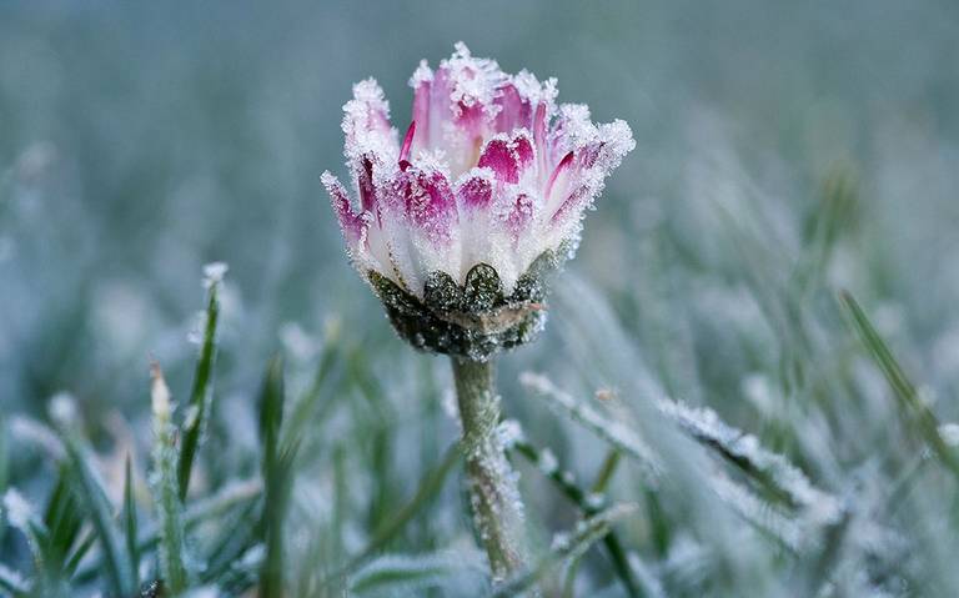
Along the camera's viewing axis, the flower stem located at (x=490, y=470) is 3 inches out.
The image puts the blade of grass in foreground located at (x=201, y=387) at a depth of 4 inches.
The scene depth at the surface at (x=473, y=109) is 3 inches.
